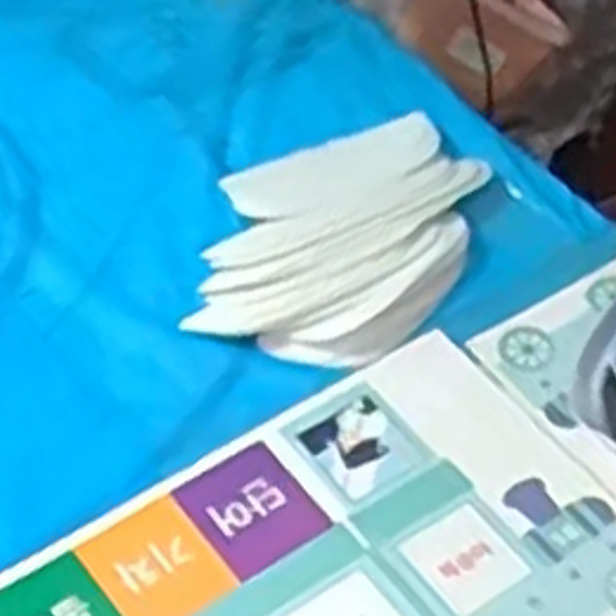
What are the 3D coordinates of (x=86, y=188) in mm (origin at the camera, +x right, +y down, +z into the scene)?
(-174, -93, 1165)

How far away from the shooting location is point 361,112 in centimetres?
122.6

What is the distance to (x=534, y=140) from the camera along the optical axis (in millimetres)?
1495

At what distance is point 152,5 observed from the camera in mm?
1329

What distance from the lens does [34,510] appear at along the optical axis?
939 mm

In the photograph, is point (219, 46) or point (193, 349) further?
point (219, 46)

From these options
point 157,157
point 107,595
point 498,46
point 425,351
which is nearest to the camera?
point 107,595

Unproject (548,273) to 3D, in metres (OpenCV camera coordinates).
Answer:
(0.178, -0.025, 1.064)

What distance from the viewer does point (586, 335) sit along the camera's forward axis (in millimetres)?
1022

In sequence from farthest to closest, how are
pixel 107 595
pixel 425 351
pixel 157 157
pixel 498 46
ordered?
pixel 498 46
pixel 157 157
pixel 425 351
pixel 107 595

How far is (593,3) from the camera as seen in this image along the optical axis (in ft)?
4.629

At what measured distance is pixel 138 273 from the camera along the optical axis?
42.99 inches

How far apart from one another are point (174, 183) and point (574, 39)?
0.487 metres

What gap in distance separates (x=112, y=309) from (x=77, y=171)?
16.0 cm

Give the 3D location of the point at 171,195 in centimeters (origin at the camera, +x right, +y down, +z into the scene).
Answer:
(-10.6, -8.7, 114.6)

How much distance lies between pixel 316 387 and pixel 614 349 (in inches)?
8.24

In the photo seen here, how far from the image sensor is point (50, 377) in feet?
3.366

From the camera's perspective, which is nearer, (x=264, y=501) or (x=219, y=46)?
(x=264, y=501)

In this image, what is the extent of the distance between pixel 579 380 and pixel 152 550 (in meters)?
0.318

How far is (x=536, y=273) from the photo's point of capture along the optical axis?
3.492 ft

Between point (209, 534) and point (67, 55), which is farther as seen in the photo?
point (67, 55)

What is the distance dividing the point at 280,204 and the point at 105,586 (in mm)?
357

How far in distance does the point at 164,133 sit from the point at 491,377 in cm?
37.4
